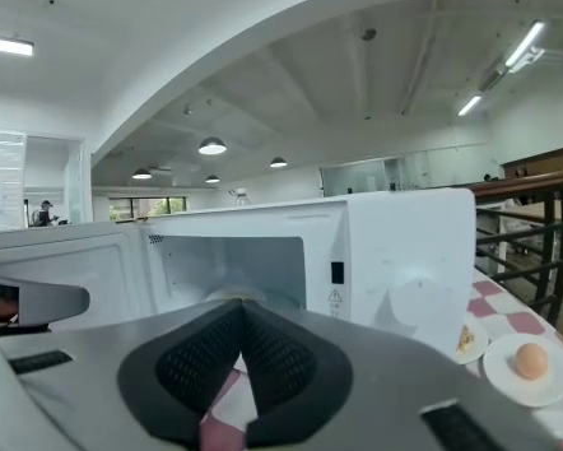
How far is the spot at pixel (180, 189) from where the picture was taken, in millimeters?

4142 millimeters from the camera.

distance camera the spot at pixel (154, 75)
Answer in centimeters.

Somewhere near 120.6 centimeters.

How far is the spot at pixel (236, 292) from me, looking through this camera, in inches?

16.2 inches, roughly.

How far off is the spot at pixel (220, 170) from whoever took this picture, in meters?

Looks like 4.514 meters.

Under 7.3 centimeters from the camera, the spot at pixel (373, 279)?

No

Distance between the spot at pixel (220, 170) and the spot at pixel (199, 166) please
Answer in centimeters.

That's roughly 55.6 centimeters.

